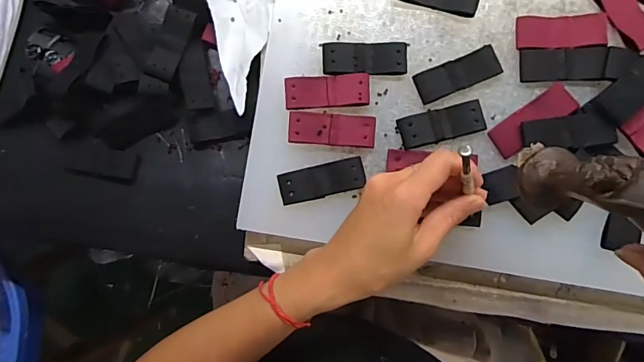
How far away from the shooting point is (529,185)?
24.8cm

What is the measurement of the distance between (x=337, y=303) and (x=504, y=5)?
0.27 metres

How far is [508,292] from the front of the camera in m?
0.35

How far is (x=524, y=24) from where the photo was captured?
1.104 ft

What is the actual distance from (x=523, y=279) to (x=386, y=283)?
137 millimetres

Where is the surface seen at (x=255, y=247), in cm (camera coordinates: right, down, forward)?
(-5.7, 5.6, 36.7)

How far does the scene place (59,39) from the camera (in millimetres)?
398

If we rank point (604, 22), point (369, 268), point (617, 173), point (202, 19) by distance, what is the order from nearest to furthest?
point (617, 173) < point (369, 268) < point (604, 22) < point (202, 19)

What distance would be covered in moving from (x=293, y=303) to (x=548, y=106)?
0.789 ft

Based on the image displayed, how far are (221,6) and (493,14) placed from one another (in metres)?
0.23

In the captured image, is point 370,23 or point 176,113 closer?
point 370,23

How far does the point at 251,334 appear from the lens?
0.998ft

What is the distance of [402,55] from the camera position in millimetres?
342

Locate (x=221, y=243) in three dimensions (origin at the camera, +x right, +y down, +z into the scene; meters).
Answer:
(-0.093, 0.058, 0.400)

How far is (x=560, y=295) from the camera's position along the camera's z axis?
0.35m

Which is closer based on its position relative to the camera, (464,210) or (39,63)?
(464,210)

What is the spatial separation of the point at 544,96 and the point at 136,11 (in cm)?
36.2

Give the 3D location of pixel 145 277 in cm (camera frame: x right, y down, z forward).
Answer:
(-46.1, 25.2, 113.4)

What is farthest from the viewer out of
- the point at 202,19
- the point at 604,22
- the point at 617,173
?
the point at 202,19

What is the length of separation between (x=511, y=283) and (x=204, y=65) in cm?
32.5

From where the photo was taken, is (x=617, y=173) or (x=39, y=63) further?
(x=39, y=63)

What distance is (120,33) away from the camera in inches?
15.20

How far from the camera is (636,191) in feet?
0.58
